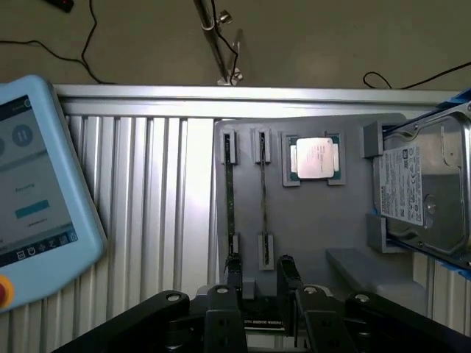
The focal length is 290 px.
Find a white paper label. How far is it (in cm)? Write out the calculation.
Position in the image: (399, 163)
Endpoints: (399, 148), (402, 220)
Apparent span = sqrt((402 - 399)^2 + (220 - 148)^2) = 72 px
True span: about 6.1 cm
Depth = focal length * true span / apparent span = 290 * 6.1 / 72 = 24.6 cm
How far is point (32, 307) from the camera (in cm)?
33.8
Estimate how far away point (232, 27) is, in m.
1.130
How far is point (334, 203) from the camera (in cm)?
31.0
